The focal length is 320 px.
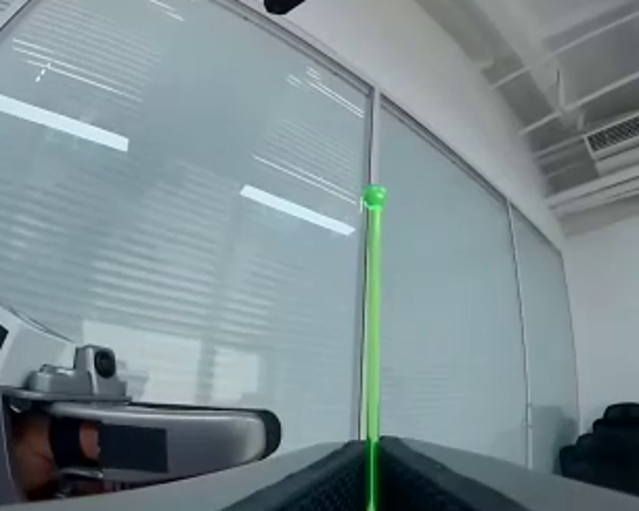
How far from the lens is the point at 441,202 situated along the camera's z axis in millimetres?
1256

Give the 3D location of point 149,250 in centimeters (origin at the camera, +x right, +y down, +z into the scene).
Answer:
(-35.1, -1.4, 63.9)

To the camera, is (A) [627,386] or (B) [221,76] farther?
(A) [627,386]

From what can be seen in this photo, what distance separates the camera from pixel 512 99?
6.925ft

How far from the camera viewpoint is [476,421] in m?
0.984

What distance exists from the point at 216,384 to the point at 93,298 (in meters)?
0.293

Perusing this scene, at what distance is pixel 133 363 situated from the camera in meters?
0.559

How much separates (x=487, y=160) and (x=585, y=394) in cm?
195.0

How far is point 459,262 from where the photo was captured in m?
1.206

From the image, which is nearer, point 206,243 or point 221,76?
point 206,243

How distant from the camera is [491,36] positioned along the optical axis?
5.745 feet

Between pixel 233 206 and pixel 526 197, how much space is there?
81.39 inches

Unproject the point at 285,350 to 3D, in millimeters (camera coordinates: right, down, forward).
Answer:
(-82, 219, 720)

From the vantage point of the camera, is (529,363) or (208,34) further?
(529,363)

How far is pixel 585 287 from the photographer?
6.710ft

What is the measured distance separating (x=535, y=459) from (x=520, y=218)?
1429mm

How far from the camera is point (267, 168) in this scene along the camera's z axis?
84.2cm

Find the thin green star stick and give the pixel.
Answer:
(373, 380)
